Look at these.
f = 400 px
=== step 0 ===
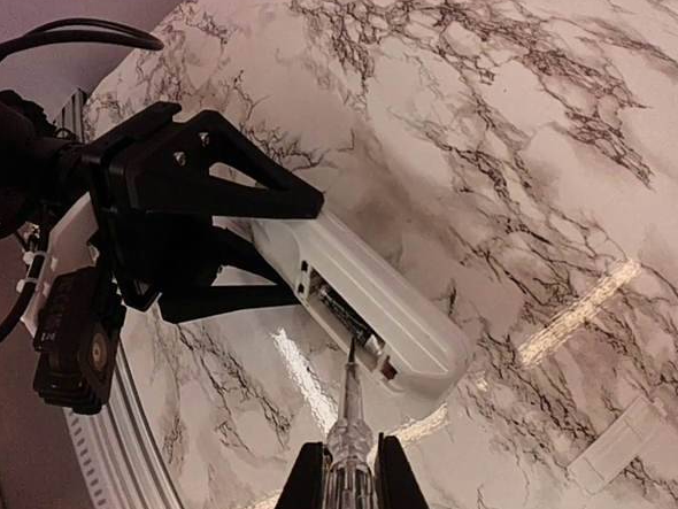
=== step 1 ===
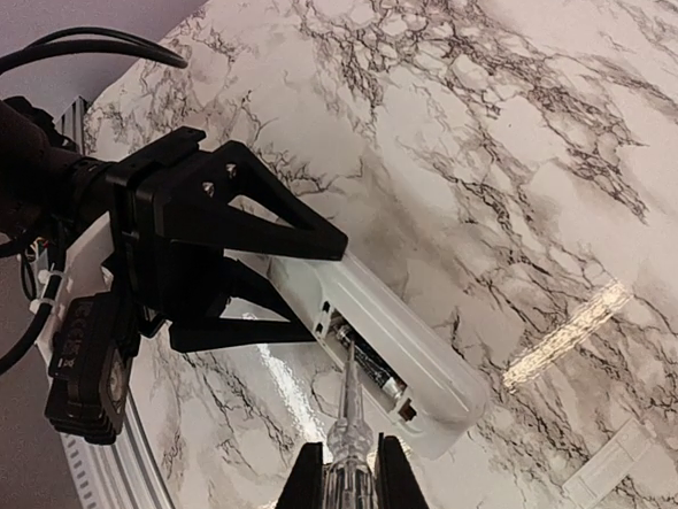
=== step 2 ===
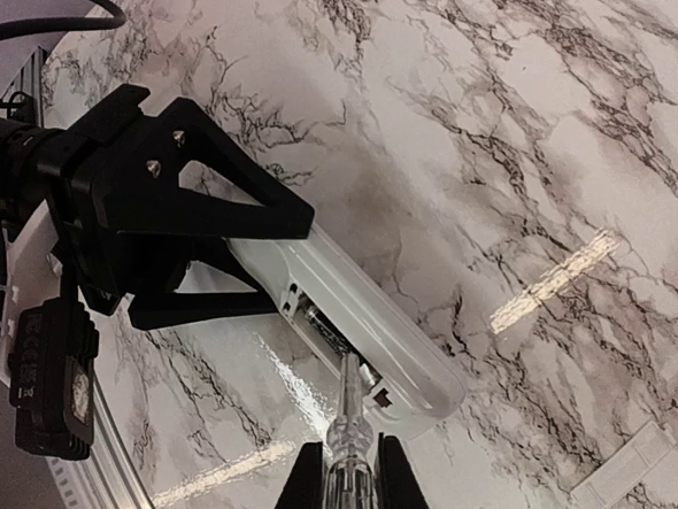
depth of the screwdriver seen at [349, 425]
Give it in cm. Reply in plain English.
The z-distance from the camera to the screwdriver seen at [349, 425] is 10.1 centimetres.
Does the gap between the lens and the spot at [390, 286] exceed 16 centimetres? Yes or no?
Yes
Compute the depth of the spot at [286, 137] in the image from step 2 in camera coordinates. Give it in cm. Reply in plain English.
Relative to the camera, the spot at [286, 137] in the image from step 2 sits at a depth of 23.2 centimetres.
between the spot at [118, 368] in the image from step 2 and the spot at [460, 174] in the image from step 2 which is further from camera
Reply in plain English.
Of the spot at [118, 368] in the image from step 2 and the spot at [460, 174] in the image from step 2, the camera is farther from the spot at [118, 368] in the image from step 2.
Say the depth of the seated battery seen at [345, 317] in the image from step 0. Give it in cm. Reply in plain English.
The seated battery seen at [345, 317] in the image from step 0 is at a depth of 16.2 centimetres.
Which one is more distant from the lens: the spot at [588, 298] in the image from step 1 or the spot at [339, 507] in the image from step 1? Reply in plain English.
Looking at the spot at [588, 298] in the image from step 1 and the spot at [339, 507] in the image from step 1, the one further back is the spot at [588, 298] in the image from step 1.
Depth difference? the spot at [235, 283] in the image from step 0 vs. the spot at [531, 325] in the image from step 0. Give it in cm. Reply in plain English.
Along the optical axis, the spot at [235, 283] in the image from step 0 is offset behind the spot at [531, 325] in the image from step 0 by 8.2 centimetres.
